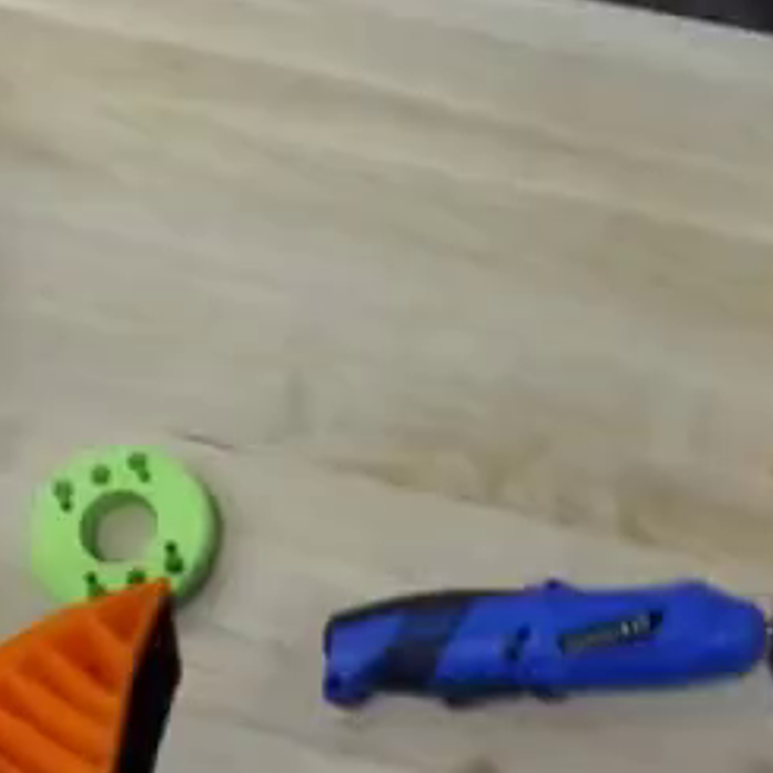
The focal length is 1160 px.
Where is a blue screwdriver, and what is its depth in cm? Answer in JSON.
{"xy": [468, 648], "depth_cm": 52.1}
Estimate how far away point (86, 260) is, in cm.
62.4
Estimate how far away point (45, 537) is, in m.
0.559
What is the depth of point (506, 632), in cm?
52.1
